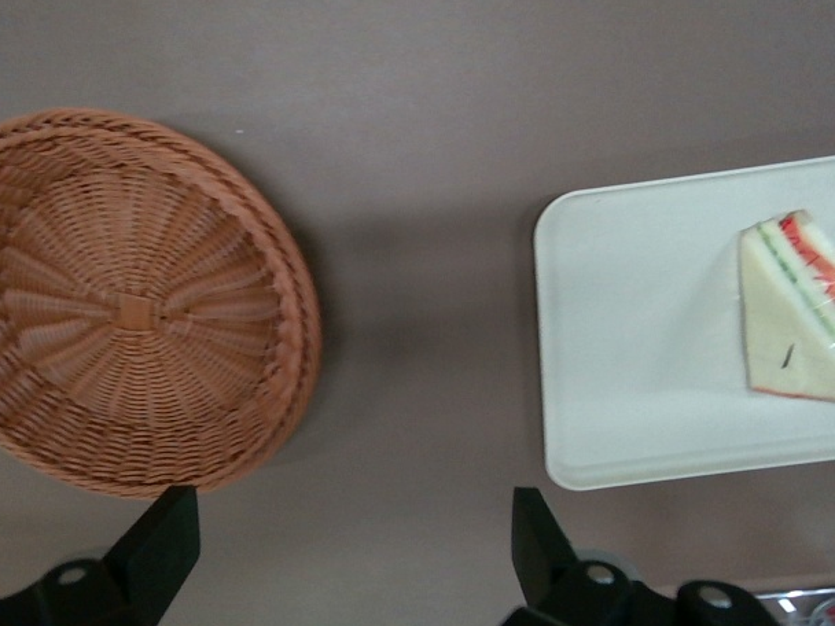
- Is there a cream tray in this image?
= Yes
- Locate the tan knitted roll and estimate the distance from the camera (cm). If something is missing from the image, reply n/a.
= n/a
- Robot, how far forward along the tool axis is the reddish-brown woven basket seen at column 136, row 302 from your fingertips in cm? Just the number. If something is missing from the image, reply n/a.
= 26.3
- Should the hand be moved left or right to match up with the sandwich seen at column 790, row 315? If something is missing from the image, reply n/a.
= right
